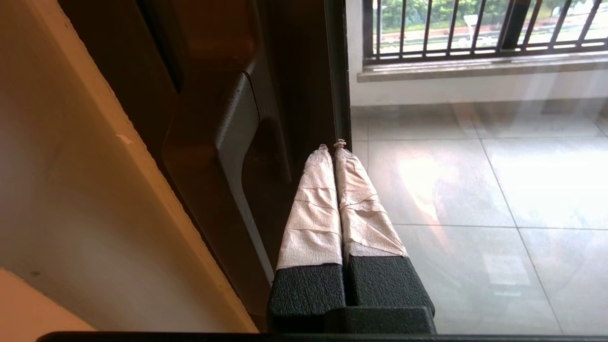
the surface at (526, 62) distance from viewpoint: 140 cm
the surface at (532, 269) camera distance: 107 cm
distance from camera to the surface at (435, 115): 162 cm
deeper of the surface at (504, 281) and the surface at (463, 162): The surface at (463, 162)
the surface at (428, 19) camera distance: 136 cm
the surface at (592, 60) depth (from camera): 137 cm
